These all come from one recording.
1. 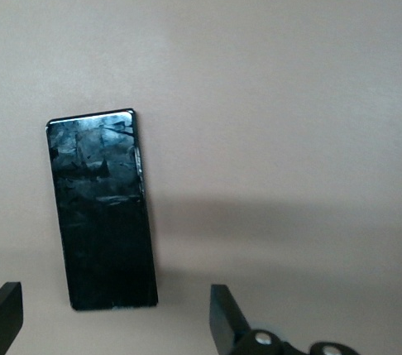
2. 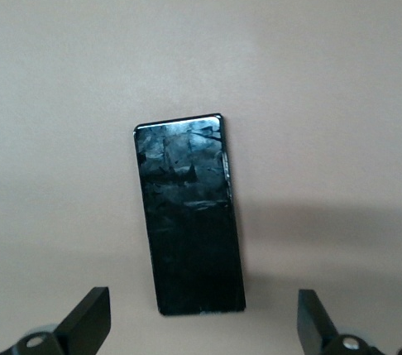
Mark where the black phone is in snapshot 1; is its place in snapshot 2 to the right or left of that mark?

right

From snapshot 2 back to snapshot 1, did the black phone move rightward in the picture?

no

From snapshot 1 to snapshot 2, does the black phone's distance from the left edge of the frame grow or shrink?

grow

